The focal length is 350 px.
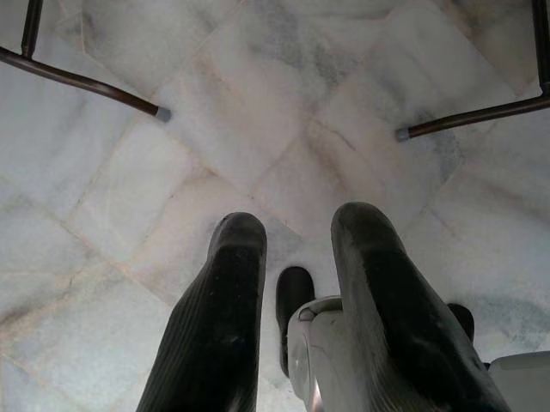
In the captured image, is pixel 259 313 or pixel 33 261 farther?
pixel 33 261

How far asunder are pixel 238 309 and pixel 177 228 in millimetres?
624

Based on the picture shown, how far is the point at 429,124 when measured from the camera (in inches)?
24.91

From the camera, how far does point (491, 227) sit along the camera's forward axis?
0.680 metres

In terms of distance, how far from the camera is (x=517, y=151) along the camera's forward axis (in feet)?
2.301

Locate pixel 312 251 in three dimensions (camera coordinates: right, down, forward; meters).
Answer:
(0.065, 0.086, 0.660)

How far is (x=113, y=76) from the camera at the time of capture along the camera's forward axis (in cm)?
68.9

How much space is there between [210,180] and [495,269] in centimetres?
57.5

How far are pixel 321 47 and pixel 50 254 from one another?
2.176 feet

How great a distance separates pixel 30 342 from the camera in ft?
2.071

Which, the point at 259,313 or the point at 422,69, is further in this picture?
the point at 422,69

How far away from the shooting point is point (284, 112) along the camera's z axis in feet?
2.261

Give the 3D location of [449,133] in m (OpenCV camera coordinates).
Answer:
(0.346, -0.147, 0.700)

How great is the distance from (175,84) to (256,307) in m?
0.706

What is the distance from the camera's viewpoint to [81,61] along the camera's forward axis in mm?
691

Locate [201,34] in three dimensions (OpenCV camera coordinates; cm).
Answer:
(-15.5, -34.8, 70.4)

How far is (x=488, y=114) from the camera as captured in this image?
1.918 feet

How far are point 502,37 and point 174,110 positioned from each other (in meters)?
0.713

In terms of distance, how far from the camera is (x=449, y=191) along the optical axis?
2.249ft

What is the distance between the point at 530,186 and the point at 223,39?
683 mm
